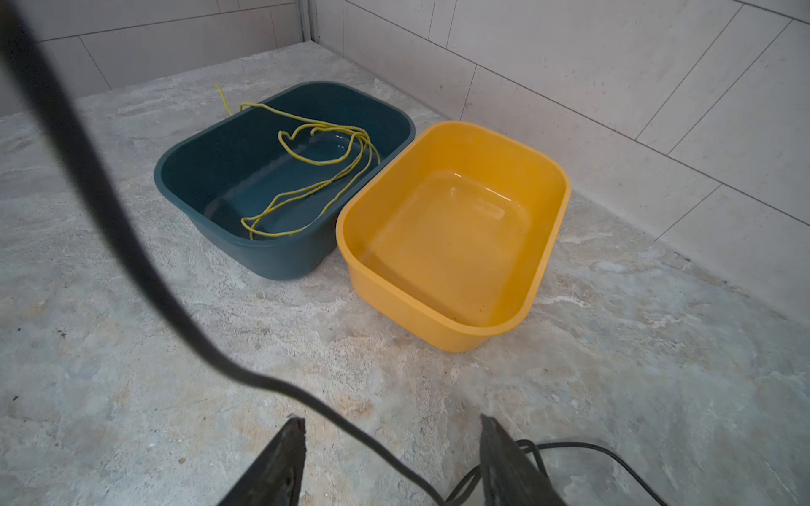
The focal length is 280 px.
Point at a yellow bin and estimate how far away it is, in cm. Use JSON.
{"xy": [448, 229], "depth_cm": 32.5}
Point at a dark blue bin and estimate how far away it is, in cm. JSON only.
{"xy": [223, 173], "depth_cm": 30.6}
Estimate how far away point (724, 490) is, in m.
0.214
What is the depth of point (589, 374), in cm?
25.2
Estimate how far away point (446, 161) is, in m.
0.365
